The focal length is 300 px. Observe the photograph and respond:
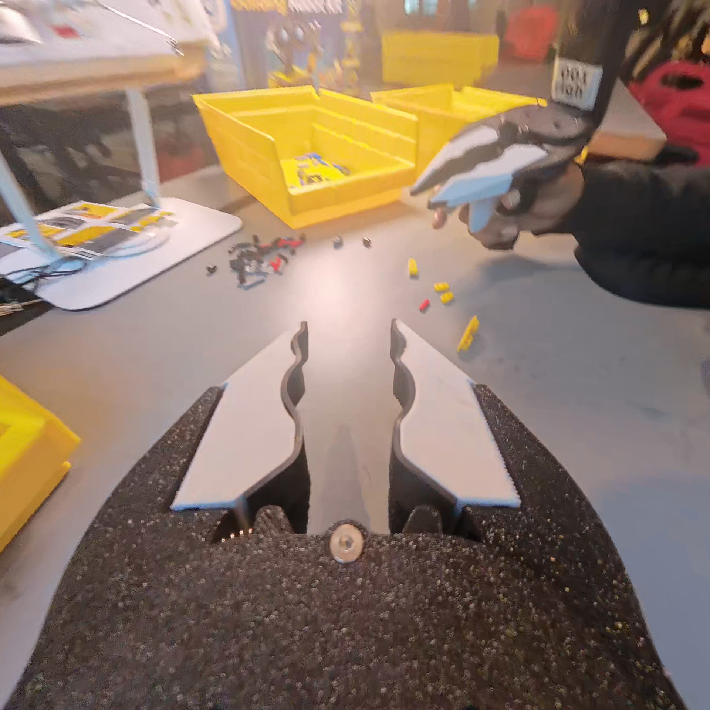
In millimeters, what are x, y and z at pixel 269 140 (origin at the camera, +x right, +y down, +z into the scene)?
(-90, -227, 315)

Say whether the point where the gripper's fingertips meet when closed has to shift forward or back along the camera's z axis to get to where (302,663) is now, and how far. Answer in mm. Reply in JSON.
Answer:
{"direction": "back", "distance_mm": 113}

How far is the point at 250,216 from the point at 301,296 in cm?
20.1

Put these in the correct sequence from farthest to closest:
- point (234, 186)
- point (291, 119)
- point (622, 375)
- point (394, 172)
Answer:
point (291, 119), point (234, 186), point (394, 172), point (622, 375)

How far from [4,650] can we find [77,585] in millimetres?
159

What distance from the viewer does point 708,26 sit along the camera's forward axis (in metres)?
3.56

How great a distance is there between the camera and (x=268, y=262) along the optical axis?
335 mm

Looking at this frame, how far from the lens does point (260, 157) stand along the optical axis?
359 millimetres

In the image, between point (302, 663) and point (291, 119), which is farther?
point (291, 119)

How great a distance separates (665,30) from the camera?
2385 mm

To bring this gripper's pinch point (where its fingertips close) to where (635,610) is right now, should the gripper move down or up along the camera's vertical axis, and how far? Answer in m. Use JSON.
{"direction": "down", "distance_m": 0.055}

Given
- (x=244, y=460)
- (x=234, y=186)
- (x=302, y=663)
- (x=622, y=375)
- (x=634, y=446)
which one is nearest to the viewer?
(x=302, y=663)

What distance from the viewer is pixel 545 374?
0.24 meters

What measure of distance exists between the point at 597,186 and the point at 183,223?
18.80 inches

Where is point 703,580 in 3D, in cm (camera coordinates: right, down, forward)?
(17.8, 11.5, 15.2)

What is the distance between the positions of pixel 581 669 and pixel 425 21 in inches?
71.04

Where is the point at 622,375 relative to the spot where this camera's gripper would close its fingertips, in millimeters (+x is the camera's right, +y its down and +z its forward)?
(218, 31, 90)

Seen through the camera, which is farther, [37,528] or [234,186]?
[234,186]

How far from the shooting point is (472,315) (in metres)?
0.29

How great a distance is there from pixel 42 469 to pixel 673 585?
1.055 ft

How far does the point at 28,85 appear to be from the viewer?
215 mm

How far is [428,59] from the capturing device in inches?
31.63

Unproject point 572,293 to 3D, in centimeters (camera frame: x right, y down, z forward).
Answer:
(23.1, -6.6, 31.5)

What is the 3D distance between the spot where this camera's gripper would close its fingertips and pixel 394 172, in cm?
34.7

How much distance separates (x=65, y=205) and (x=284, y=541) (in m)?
2.53

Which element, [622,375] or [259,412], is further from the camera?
[622,375]

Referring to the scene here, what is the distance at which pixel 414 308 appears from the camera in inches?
11.54
